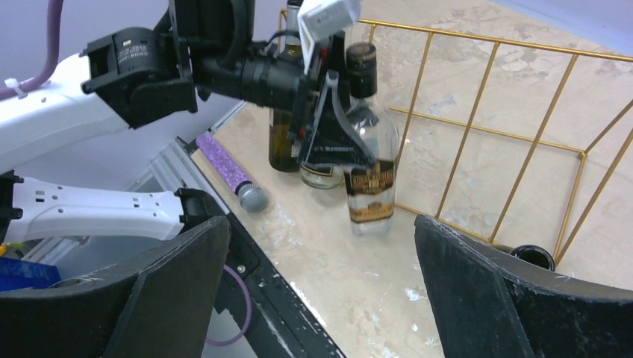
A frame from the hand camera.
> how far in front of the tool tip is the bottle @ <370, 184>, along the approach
7 in
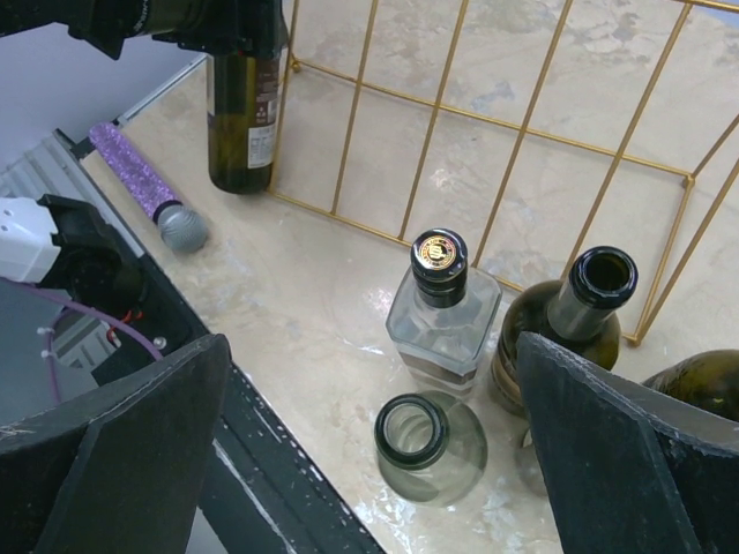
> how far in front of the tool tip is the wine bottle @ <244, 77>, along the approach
16 in
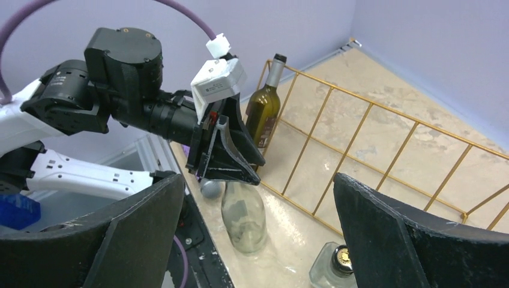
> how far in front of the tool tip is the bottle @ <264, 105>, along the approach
15 in
